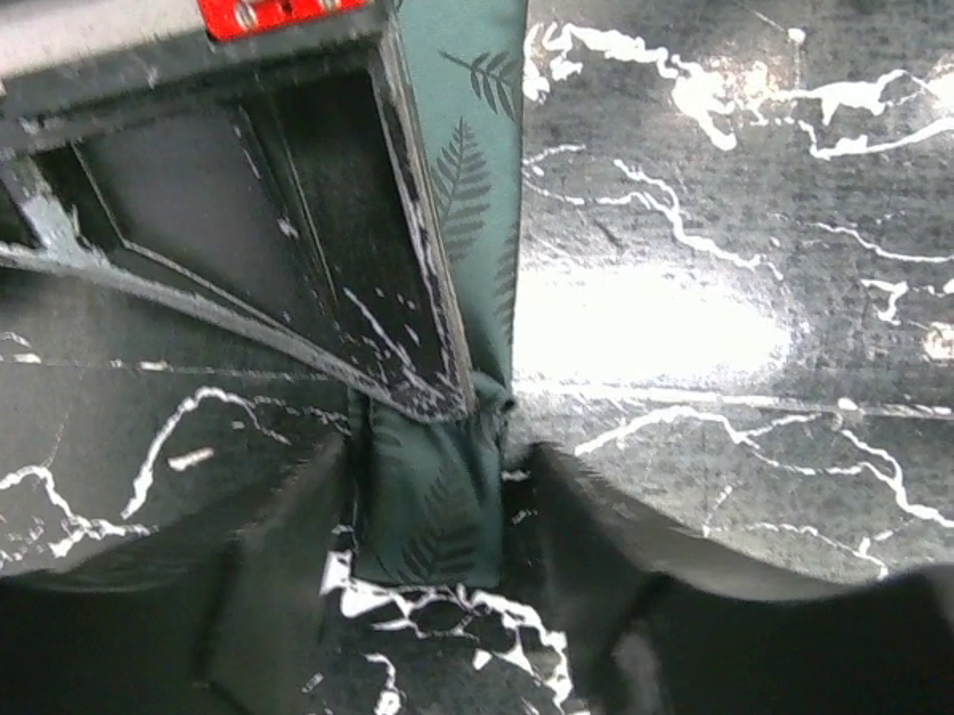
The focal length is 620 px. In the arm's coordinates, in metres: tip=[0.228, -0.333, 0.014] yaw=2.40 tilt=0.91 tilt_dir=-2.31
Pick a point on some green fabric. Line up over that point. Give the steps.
Green fabric: at (431, 529)
Where the gripper would land: (437, 456)
Offset right in the picture ≈ -0.001 m
Offset up in the picture ≈ -0.017 m
Picture right, in the arm's axes = (cos(yaw), sin(yaw)) = (cos(2.40), sin(2.40)) = (-0.737, 0.675)
Picture up, in the arm's axes = (-sin(yaw), cos(yaw)) = (-0.675, -0.737)
Move = offset right · picture right + offset up · picture up = -0.001 · (-0.737, 0.675) + (-0.017) · (-0.675, -0.737) = (0.012, 0.012) m
Goal = tip + move = (0.228, -0.333) + (0.012, 0.012) = (0.240, -0.321) m
Distance to move = √(0.012² + 0.012²) = 0.017 m
Lined up before moving (within 0.02 m)? 0.017 < 0.02, so yes
